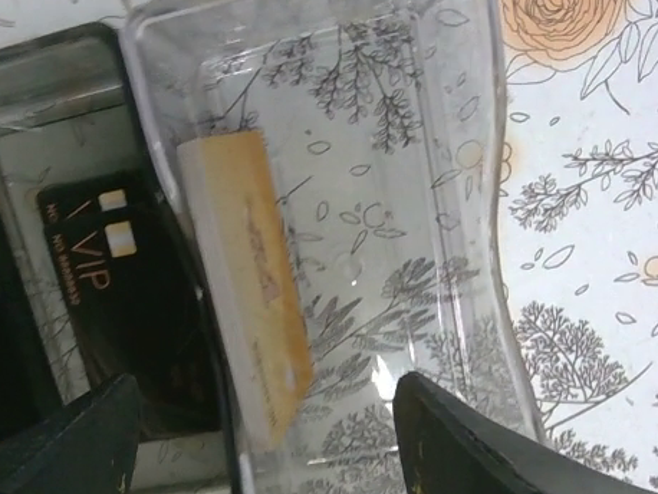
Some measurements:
| end effector to the tan credit card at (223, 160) axial | 5.8 cm |
| sideways move to the tan credit card | Left: 1.2 cm |
